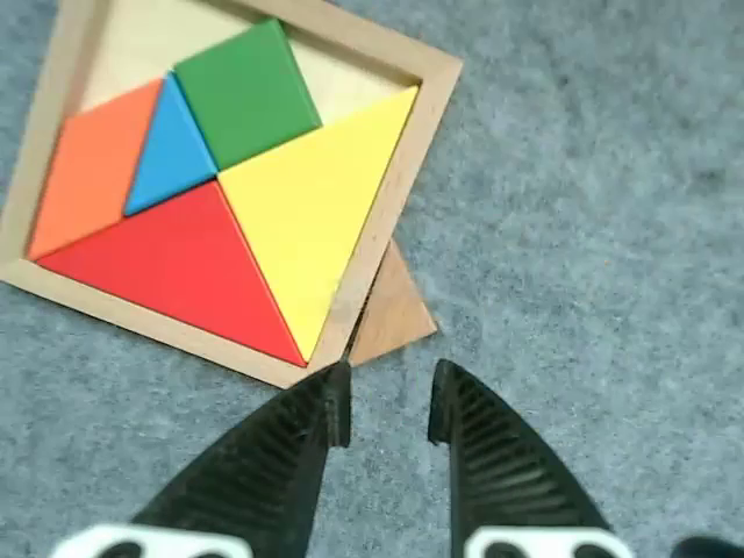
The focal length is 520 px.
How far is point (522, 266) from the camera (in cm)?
17.8
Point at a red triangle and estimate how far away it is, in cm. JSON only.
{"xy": [176, 267], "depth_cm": 17.3}
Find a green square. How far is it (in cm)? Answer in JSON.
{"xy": [244, 91], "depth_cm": 16.2}
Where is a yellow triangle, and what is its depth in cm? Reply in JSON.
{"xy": [315, 197], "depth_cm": 16.7}
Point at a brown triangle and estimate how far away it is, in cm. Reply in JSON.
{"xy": [393, 313], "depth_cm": 17.3}
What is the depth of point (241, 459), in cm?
9.1
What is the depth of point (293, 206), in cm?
16.8
